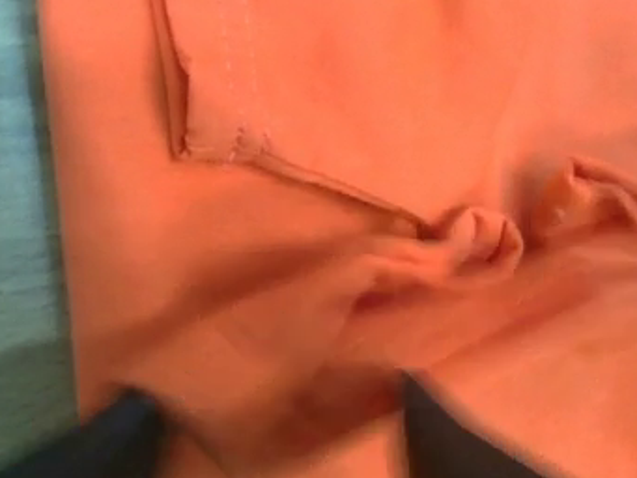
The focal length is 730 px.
the cloth at (x=372, y=83) lateral side: right
TCP to the cloth at (x=372, y=83) along tool axis: 2.7 inches
